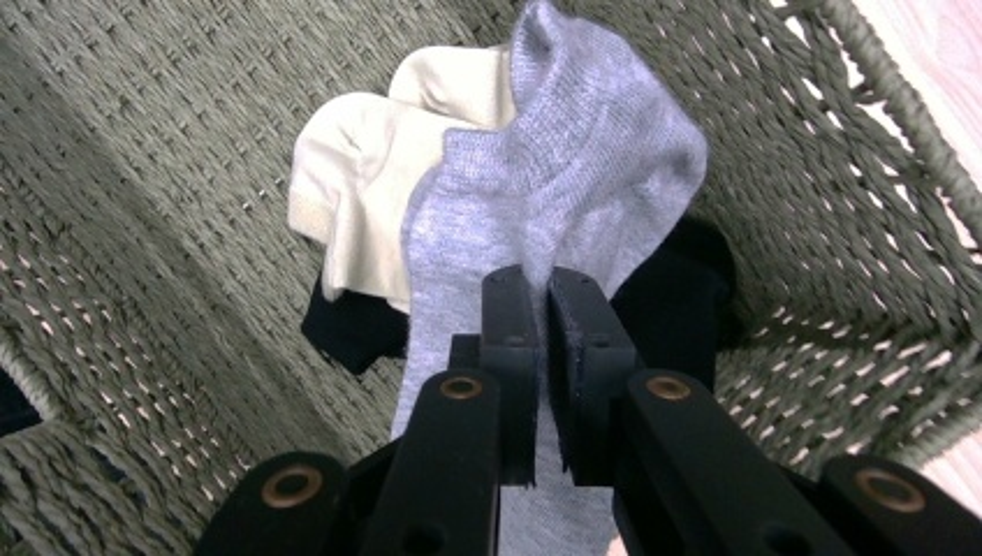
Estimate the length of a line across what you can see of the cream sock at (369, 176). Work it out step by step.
Real span ~ 8.6 cm
Opposite edges: (327, 298), (396, 103)
Span in the image = sqrt((396 - 327)**2 + (298 - 103)**2) = 207 px
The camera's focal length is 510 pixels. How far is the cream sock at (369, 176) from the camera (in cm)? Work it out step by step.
Depth = focal length * real span / span in the image = 510 * 8.6 / 207 = 21.2 cm
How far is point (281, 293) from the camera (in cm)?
23.8
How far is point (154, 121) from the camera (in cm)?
23.1
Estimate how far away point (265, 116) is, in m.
0.232
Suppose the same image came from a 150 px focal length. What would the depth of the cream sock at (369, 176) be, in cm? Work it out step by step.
Depth = focal length * real span / span in the image = 150 * 8.6 / 207 = 6.2 cm
